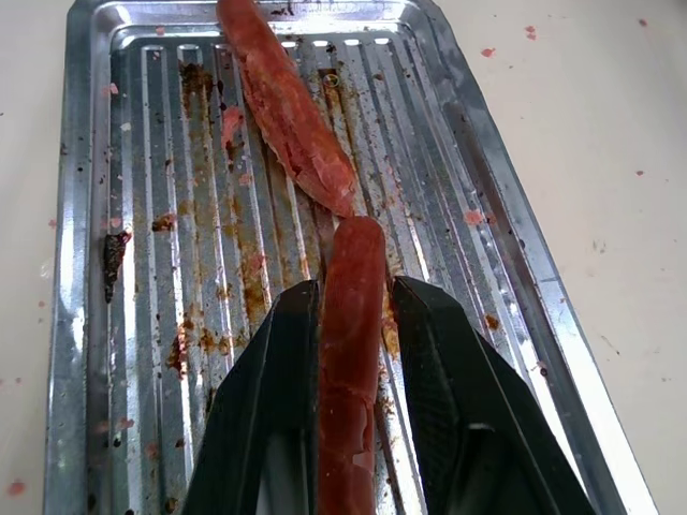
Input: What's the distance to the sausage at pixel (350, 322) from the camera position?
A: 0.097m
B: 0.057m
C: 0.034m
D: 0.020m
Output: A
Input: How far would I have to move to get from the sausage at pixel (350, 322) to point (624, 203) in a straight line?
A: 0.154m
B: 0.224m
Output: A
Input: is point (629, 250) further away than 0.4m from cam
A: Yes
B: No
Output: B
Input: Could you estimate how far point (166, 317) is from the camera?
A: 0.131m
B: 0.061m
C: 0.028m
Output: A
